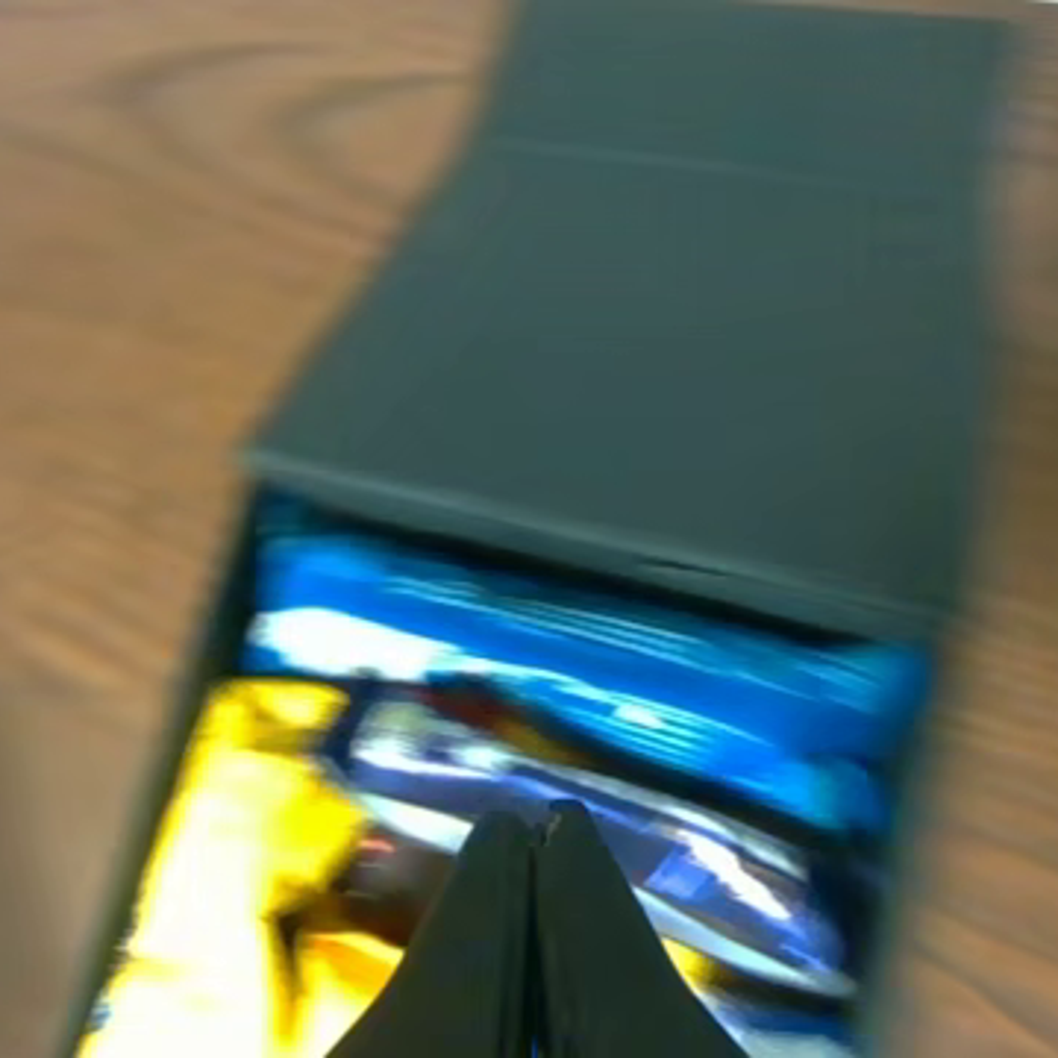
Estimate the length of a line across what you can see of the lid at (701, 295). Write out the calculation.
Physical size ~ 19.7 cm
Opposite edges: (394, 252), (988, 337)
Size in pixels = sqrt((988 - 394)**2 + (337 - 252)**2) = 600 px
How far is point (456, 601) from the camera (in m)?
0.253
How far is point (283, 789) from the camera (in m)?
0.251
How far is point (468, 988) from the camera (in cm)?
6.2
